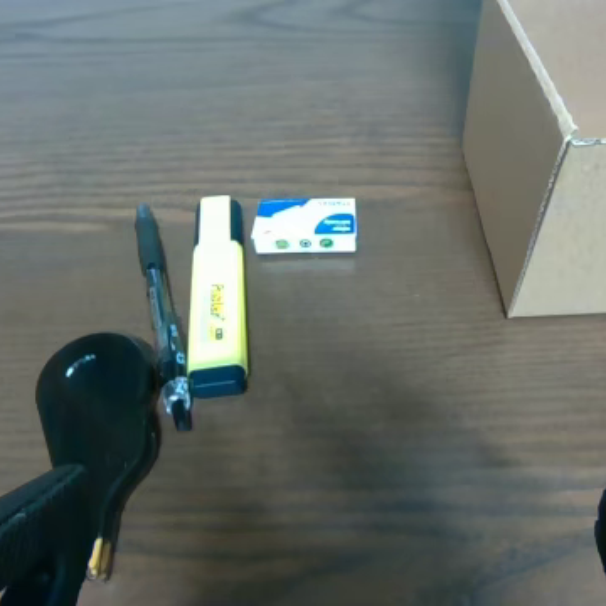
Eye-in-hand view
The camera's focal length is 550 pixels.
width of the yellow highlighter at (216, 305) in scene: 0.025 metres
